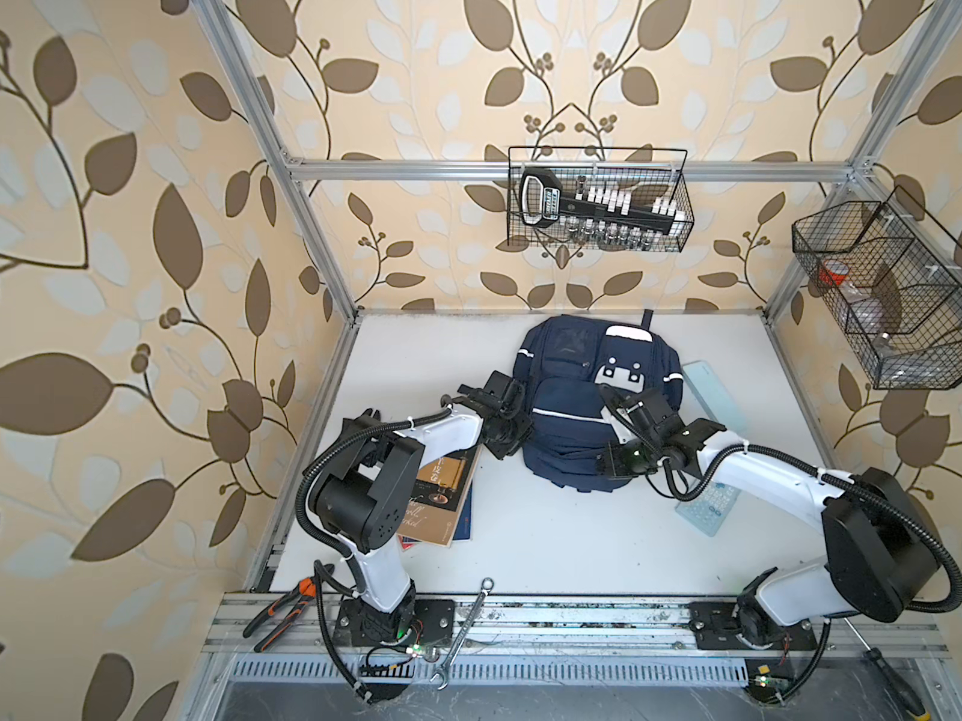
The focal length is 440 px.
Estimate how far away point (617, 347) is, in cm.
108.3
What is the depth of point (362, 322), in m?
1.223
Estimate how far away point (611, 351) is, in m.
1.082
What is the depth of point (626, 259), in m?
1.136
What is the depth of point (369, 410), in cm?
102.2
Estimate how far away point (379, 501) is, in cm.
48.2
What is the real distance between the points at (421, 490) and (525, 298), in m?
0.597
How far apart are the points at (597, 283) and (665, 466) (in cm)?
65.3
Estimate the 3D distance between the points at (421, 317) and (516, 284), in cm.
28.2
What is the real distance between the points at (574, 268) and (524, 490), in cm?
57.6
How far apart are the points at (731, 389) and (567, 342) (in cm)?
40.8
